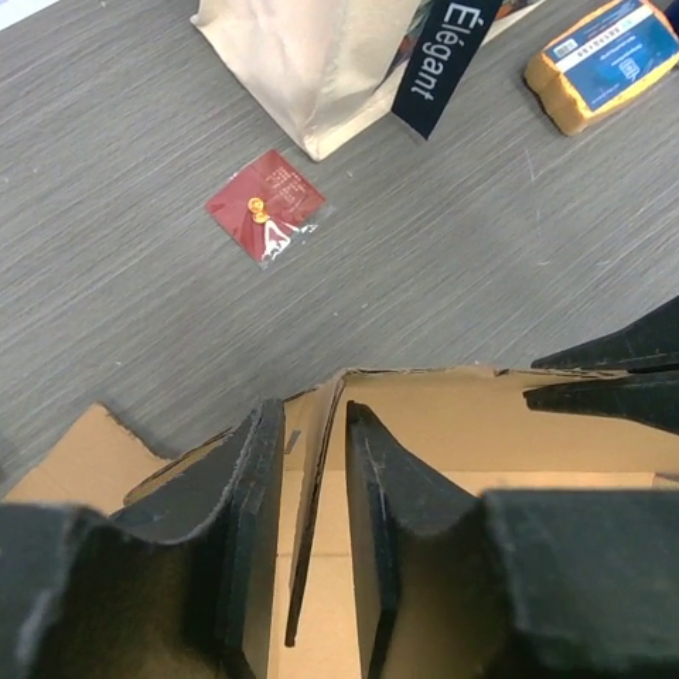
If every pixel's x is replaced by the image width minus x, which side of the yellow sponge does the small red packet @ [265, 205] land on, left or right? Right.
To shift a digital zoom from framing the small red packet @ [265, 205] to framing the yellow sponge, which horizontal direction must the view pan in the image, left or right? Right.
